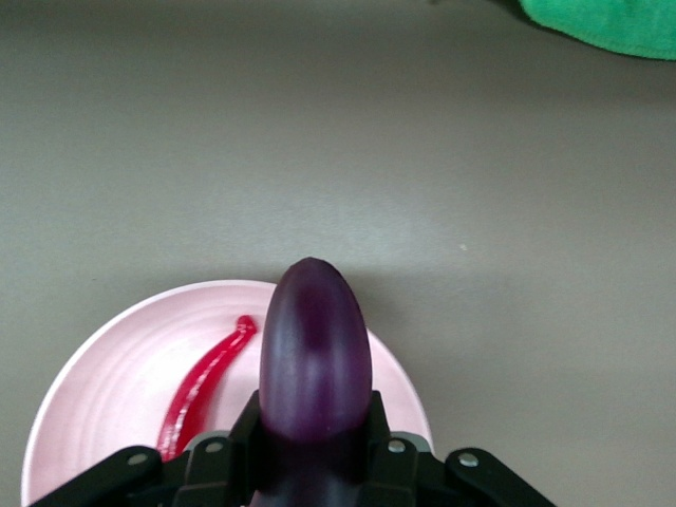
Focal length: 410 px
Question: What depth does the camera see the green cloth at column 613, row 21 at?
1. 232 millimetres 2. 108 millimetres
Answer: 1

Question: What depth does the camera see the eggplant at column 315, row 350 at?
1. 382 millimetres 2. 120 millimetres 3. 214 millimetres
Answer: 2

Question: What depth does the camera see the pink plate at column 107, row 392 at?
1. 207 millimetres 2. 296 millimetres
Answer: 1

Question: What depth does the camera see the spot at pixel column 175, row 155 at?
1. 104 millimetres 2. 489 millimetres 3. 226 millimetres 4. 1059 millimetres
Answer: 3

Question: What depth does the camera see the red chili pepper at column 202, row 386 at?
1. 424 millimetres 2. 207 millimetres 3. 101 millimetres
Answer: 2

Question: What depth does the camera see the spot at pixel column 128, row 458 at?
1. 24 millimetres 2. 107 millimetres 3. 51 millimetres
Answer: 2

